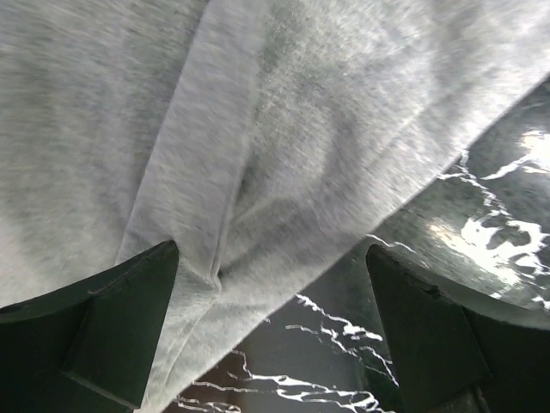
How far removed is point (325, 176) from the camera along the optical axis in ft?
0.422

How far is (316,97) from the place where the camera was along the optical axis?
0.373 ft

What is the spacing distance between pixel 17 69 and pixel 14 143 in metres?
0.028

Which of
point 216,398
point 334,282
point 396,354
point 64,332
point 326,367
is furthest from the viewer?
point 216,398

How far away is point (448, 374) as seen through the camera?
82 mm

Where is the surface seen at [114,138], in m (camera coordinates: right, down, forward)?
(-0.061, -0.027, 0.125)

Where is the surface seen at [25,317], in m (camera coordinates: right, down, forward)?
(-0.050, 0.021, 0.066)

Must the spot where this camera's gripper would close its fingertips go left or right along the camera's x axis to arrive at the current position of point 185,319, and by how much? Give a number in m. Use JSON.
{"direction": "left", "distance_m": 0.043}

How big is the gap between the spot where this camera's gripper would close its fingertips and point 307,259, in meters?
0.016

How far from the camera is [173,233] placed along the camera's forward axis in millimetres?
141

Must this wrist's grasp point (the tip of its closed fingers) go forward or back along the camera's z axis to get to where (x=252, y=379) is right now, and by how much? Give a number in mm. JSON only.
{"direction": "forward", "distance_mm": 75}

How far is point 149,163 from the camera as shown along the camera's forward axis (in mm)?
127

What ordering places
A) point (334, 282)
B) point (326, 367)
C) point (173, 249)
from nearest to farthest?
point (173, 249), point (334, 282), point (326, 367)

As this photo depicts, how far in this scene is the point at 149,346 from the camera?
0.118 meters

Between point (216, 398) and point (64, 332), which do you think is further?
point (216, 398)

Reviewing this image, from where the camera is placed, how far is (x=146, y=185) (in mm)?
132

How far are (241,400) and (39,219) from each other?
183 mm

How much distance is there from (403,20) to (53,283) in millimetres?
183

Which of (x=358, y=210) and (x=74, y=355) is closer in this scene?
(x=74, y=355)

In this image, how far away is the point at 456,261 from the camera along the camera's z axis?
0.541ft

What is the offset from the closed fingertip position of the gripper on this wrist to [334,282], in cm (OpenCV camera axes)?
(3.2, 1.8, 2.4)

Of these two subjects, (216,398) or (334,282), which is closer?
(334,282)

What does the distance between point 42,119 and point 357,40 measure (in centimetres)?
11.5

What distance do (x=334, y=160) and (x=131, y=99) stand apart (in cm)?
7.6

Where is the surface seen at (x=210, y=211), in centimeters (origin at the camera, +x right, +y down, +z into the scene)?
(-2.6, 0.1, 13.4)

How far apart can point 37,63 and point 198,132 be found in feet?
0.191

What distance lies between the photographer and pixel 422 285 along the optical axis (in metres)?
0.098
